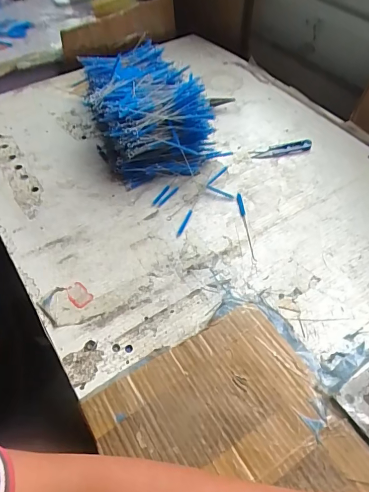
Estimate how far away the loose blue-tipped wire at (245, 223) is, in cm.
56.2
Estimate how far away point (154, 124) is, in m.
0.61
